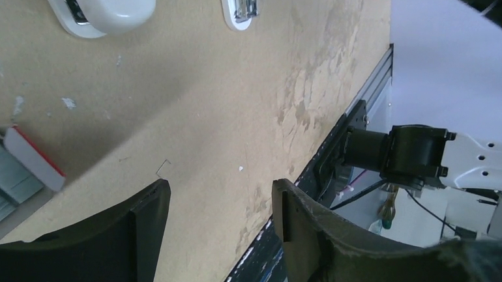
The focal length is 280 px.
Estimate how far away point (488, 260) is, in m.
0.03
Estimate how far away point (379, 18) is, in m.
0.53
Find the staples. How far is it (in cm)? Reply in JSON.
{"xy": [9, 169], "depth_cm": 12.6}
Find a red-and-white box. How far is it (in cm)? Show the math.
Pixel: (31, 159)
Edge pixels: (6, 132), (62, 186)
Size in the image = √((62 - 6)² + (186 - 132)²) = 78 px
Actual size ≈ 3.6 cm
Distance from the camera = focal length × actual size / size in the image = 280 × 3.6 / 78 = 12.9 cm
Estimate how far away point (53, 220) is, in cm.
15.1
